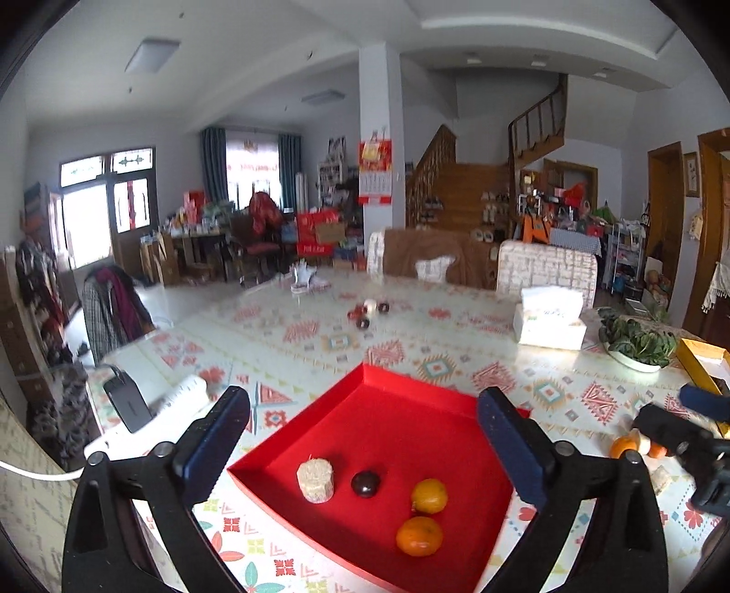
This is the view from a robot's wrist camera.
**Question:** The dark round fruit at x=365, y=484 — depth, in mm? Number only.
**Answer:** 217

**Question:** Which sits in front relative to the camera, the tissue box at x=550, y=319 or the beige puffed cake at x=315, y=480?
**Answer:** beige puffed cake

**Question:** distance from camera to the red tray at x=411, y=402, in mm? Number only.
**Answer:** 350

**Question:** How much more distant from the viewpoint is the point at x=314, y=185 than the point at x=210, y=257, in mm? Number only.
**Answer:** 3210

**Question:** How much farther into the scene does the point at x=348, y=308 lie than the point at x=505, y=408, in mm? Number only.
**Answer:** 577

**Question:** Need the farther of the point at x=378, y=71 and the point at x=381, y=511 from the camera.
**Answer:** point at x=378, y=71

